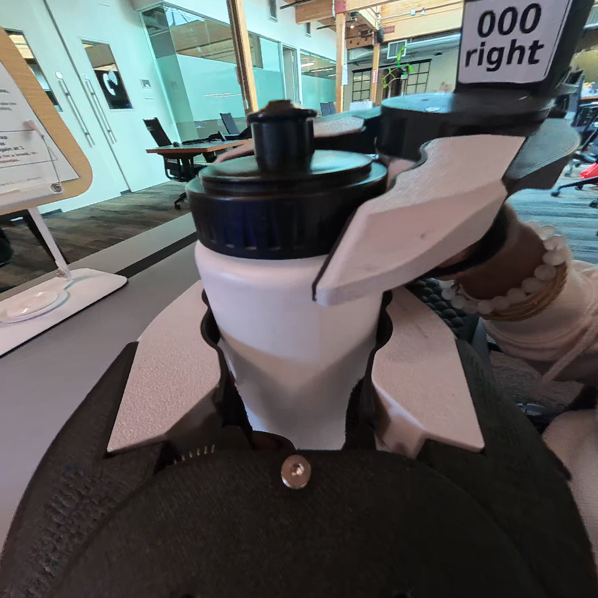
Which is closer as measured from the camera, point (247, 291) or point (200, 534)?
point (200, 534)

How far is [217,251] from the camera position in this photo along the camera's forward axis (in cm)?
7.5

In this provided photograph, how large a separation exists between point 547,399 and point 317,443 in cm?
105.0

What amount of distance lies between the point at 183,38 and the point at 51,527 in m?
6.36

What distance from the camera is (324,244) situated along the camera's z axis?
0.07 m

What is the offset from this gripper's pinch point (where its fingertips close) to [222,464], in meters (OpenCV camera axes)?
(-0.015, 0.043, -0.093)

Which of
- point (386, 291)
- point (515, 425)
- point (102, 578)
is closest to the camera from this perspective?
point (102, 578)

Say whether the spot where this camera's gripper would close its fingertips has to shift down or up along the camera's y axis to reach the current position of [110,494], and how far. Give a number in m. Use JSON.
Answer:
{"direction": "down", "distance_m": 0.048}

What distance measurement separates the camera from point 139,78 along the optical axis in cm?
420.9

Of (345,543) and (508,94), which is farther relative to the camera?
(508,94)

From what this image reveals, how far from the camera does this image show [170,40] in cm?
410.6

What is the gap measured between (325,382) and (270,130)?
0.08 metres

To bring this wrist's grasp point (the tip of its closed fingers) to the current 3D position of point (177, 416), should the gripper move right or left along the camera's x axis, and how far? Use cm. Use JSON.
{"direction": "left", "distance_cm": 3.0}

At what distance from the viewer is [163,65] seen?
4.38 metres

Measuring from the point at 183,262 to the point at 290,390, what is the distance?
0.48 meters

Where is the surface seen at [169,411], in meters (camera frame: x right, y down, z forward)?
(-0.033, 0.029, 0.064)

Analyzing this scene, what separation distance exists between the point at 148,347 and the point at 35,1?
5.63 metres

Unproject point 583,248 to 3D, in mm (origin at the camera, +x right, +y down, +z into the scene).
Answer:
(2009, -359, 1769)

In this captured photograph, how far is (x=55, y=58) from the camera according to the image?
10.754 feet

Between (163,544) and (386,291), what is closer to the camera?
(163,544)

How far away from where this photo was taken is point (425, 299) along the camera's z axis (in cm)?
31.5

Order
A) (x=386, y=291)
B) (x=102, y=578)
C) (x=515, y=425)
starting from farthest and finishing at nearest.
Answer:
(x=386, y=291), (x=515, y=425), (x=102, y=578)

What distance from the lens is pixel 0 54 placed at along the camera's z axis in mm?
330

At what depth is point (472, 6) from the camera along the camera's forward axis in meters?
0.11

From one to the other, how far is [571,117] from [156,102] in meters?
6.17

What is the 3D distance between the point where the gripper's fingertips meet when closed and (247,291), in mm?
73

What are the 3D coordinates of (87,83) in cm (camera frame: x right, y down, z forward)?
(-304.8, -310.7, 362.4)
